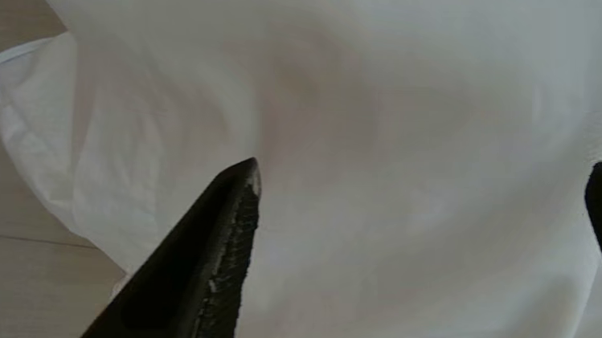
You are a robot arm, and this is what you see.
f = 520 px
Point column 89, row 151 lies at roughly 0.254 m from the camera.
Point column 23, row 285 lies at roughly 0.694 m from the camera.
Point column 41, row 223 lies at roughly 0.687 m from the camera.
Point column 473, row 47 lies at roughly 0.137 m from the camera.
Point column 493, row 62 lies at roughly 0.137 m from the camera.
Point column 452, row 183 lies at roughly 0.160 m from the camera.
